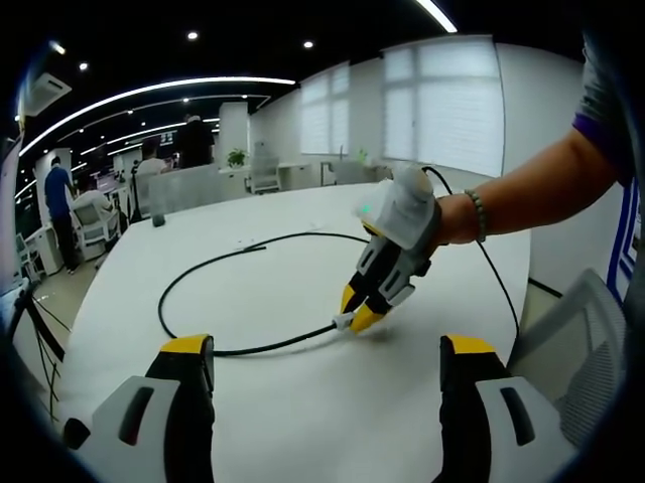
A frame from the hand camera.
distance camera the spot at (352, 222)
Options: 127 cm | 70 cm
70 cm
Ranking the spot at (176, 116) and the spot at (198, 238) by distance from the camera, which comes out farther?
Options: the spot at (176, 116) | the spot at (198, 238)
the spot at (176, 116)
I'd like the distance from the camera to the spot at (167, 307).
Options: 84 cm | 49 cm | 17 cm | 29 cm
29 cm
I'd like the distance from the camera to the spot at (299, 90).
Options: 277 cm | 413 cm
413 cm
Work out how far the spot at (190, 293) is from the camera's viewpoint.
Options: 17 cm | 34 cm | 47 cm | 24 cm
34 cm
